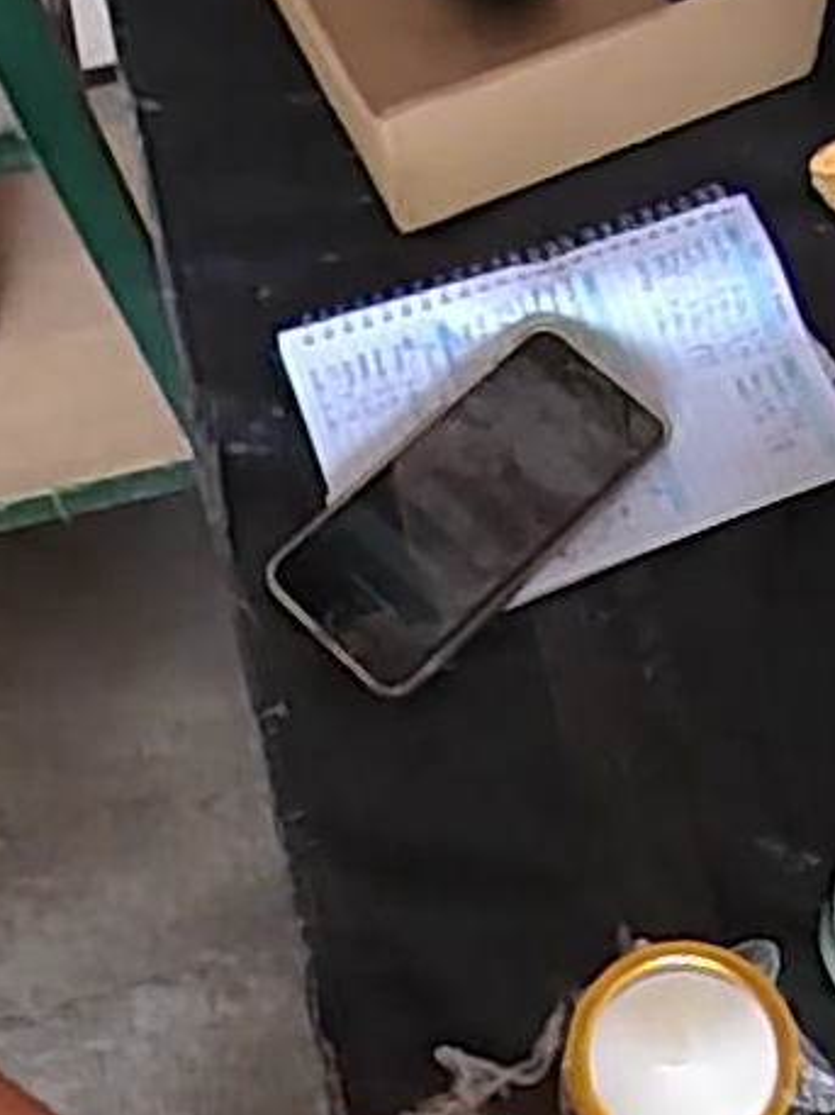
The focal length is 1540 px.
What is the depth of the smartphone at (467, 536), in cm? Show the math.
Edges: (603, 363), (320, 650)
Actual size parallel to the image plane ≈ 16.1 cm
Apparent size = √((603 - 320)² + (650 - 363)²) = 403 px
Distance = focal length × actual size / apparent size = 1540 × 16.1 / 403 = 61.5 cm
